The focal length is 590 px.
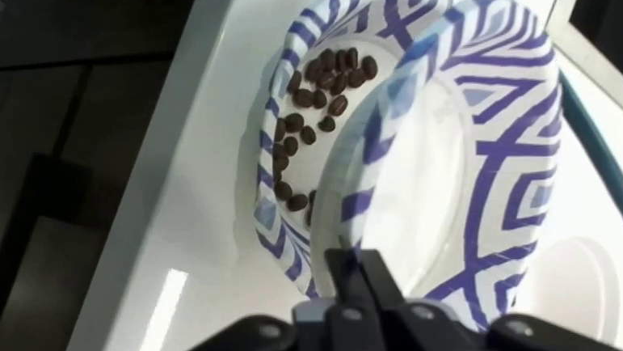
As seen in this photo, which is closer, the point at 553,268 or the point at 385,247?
the point at 385,247

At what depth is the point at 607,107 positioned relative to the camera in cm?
44.0

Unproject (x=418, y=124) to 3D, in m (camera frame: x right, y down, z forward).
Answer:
(0.040, -0.019, 0.232)

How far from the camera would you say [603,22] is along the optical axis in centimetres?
41.9

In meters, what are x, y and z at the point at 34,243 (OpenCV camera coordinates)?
(-0.159, 0.039, 0.325)

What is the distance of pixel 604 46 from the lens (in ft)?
1.39

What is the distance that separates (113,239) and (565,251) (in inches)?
10.31

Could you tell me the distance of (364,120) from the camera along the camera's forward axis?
177mm

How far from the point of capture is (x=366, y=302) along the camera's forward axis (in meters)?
0.14

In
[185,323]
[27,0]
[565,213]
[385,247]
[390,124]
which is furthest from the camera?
[27,0]

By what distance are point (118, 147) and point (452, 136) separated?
0.587 feet

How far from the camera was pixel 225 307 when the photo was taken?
0.904 ft

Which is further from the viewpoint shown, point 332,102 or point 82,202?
point 82,202

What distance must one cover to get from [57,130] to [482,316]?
32.3 centimetres

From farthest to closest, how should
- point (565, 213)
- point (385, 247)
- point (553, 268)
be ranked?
point (565, 213) > point (553, 268) > point (385, 247)

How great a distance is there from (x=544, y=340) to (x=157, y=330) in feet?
0.60

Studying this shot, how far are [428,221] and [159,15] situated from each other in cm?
18.8

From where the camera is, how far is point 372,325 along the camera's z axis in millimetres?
124

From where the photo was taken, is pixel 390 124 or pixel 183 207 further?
pixel 183 207

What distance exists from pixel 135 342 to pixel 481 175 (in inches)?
6.38

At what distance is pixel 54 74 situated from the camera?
480 mm

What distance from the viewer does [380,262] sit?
0.16 metres

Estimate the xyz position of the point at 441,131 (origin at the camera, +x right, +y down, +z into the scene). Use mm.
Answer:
(50, -17, 238)
